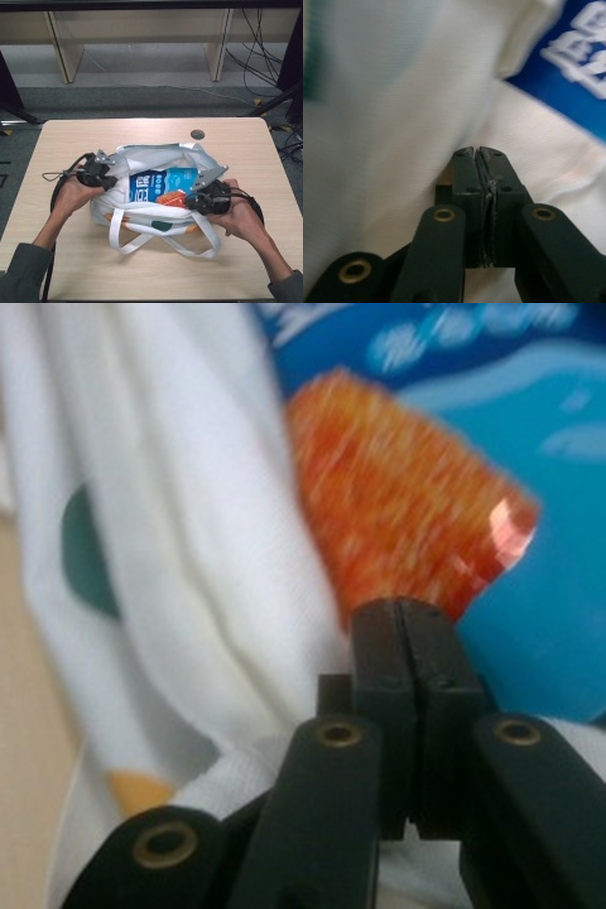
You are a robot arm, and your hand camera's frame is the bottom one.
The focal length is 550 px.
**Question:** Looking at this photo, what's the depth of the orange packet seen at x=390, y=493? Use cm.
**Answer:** That's 11.9 cm.

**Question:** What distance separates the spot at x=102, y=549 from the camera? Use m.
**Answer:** Estimated at 0.122 m.

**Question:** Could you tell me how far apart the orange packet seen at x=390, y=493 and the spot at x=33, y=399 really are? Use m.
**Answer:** That's roughly 0.090 m.

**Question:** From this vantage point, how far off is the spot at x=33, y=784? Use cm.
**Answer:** Estimated at 18.4 cm.

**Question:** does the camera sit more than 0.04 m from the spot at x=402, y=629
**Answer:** Yes

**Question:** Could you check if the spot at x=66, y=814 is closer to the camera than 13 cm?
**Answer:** No

